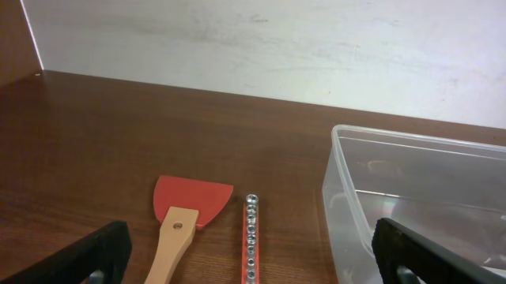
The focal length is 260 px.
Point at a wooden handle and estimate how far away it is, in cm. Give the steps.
Position in the image: (178, 225)
Endpoints: (158, 243), (184, 251)
Size in pixels = √((184 − 158)² + (251 − 243)²) = 27 px
Physical size ≈ 2.6 cm
Depth = focal length × physical size / size in pixels = 260 × 2.6 / 27 = 25.0 cm
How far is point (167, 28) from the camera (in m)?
0.556
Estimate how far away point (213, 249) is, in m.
0.271
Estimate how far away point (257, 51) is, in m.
0.569
